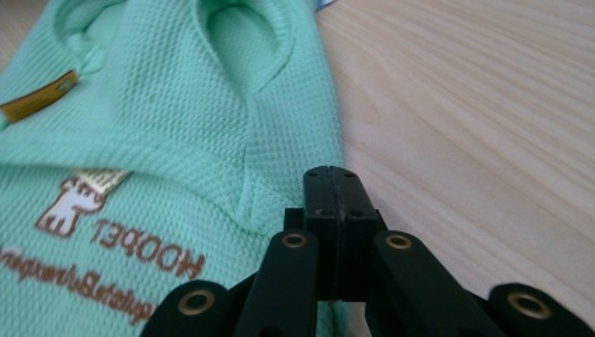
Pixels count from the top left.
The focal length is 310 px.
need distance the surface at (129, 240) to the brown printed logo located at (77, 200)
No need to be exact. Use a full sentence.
Measured in 3D, the distance from the surface at (129, 240) to the brown printed logo located at (77, 200) is 1 inch.
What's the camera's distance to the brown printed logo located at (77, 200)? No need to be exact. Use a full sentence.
The distance from the camera to the brown printed logo located at (77, 200) comes out to 4 inches.
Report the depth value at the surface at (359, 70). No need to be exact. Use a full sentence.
The camera is separated from the surface at (359, 70) by 6 inches.
